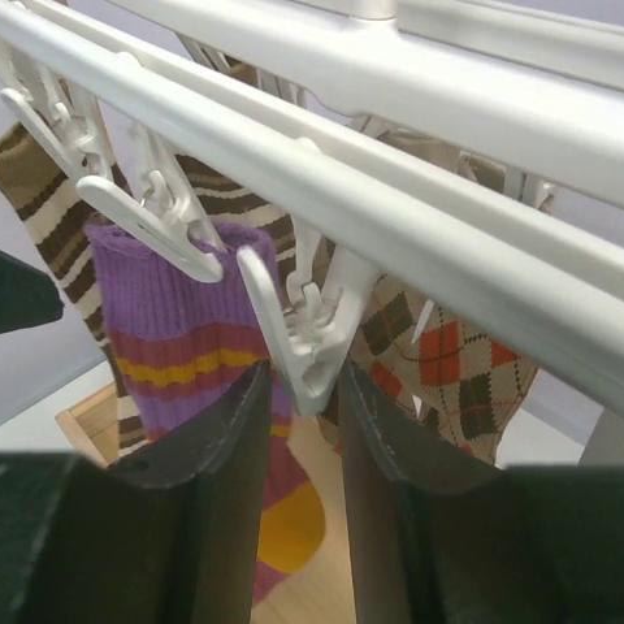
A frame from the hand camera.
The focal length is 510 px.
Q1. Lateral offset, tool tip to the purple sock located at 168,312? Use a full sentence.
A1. In the left-right direction, the purple sock located at 168,312 is displaced from the claw by 4.7 centimetres left.

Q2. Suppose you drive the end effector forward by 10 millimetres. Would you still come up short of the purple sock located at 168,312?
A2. yes

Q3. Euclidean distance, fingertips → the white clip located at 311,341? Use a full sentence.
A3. The gap between the jaw tips and the white clip located at 311,341 is about 2.5 centimetres.

